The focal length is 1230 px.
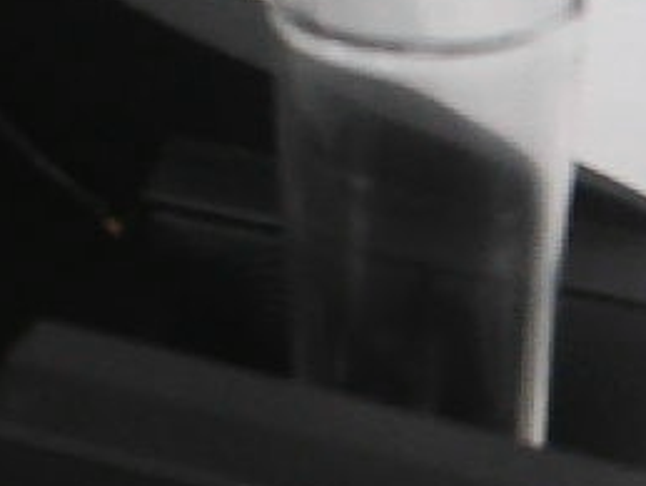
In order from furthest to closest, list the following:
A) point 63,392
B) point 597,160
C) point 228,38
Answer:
point 597,160
point 228,38
point 63,392

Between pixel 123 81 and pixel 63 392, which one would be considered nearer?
pixel 63 392

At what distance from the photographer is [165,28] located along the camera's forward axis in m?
0.129

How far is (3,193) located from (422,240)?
0.071 meters

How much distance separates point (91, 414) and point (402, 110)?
34 millimetres

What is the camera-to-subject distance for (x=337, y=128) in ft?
0.314

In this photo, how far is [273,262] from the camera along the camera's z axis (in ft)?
0.420

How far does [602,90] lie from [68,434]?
724 mm

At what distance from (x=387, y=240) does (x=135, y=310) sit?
0.049 m

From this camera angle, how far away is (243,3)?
0.138 metres

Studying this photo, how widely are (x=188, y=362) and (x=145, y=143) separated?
0.059m

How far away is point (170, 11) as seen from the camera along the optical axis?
131 millimetres

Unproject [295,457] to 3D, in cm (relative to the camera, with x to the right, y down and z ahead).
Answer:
(-0.2, 1.3, 7.5)

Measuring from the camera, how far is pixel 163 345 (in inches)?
5.35

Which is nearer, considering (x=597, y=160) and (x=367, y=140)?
(x=367, y=140)

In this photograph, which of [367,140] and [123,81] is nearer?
[367,140]

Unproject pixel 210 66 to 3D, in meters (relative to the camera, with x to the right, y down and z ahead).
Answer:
(-0.011, -0.018, 0.130)

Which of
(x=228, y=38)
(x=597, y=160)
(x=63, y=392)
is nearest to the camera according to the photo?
(x=63, y=392)

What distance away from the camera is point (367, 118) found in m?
0.094

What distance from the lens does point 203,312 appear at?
13.2 centimetres

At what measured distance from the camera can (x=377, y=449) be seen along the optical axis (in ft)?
0.255

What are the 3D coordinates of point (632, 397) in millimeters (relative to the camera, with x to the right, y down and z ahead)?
(33, 17, 130)
